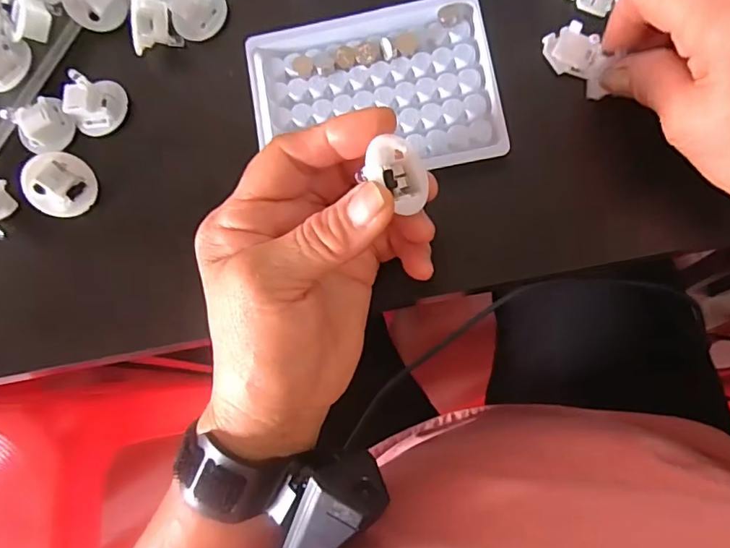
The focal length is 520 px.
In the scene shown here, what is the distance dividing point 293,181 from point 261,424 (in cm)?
10.5

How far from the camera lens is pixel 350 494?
21.8cm

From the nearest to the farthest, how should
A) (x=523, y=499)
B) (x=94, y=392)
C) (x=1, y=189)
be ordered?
(x=523, y=499) → (x=1, y=189) → (x=94, y=392)

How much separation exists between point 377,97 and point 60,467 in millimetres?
532

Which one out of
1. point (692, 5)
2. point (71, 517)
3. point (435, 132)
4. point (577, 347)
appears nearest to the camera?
point (692, 5)

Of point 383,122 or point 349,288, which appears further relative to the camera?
point 349,288

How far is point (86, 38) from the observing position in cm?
34.4

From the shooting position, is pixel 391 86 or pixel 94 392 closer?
pixel 391 86

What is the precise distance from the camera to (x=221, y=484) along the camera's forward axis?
0.224m

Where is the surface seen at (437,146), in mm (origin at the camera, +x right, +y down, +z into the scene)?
(41, -66, 282)

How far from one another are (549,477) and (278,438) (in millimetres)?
135

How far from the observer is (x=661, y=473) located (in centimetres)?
22.0

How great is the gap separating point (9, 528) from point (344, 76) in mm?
587

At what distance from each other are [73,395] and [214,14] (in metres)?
0.557

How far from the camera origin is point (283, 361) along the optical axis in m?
0.211

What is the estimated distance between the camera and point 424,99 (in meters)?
0.290

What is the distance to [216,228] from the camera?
0.741 feet

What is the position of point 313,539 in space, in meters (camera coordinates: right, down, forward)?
(-0.023, 0.121, 0.226)

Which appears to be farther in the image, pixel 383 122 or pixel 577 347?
pixel 577 347

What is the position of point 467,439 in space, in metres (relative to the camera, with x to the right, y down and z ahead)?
(0.067, 0.108, 0.319)

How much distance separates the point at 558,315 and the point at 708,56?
26.9 cm

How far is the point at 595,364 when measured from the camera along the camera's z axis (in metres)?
0.431

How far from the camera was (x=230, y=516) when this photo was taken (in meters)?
0.230
